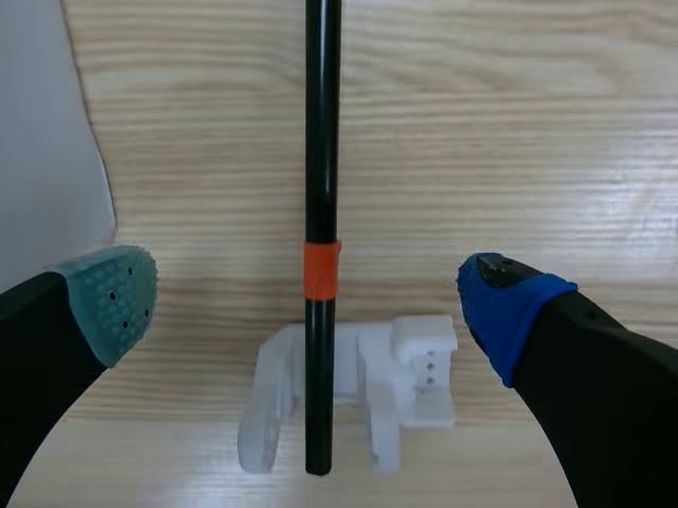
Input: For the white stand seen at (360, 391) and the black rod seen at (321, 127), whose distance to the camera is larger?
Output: The white stand
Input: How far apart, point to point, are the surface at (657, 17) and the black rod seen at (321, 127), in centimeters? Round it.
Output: 13 centimetres
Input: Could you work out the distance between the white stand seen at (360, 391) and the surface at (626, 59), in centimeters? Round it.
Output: 17 centimetres
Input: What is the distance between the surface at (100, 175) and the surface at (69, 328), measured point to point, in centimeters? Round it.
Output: 10 centimetres
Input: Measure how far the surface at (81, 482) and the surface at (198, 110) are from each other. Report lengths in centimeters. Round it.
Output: 22 centimetres
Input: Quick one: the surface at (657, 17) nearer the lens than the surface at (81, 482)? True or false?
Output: True
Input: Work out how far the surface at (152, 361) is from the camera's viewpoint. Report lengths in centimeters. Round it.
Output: 20 centimetres
